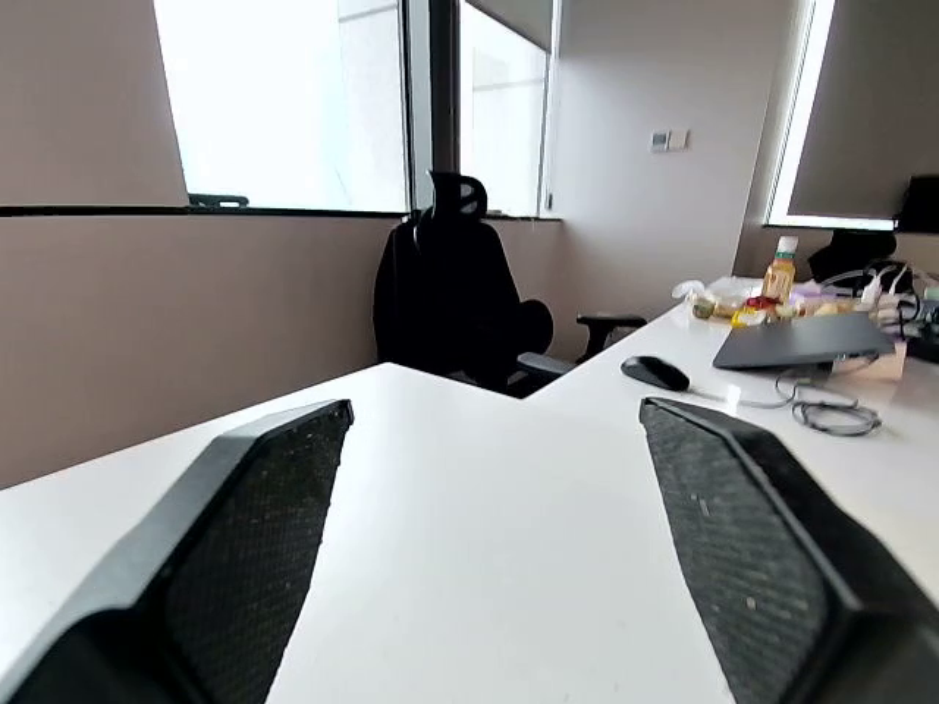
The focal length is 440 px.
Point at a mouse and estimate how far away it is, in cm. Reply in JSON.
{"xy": [659, 371], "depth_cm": 64.6}
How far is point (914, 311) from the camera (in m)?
1.03
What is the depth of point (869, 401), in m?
0.63
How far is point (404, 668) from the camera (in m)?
0.24
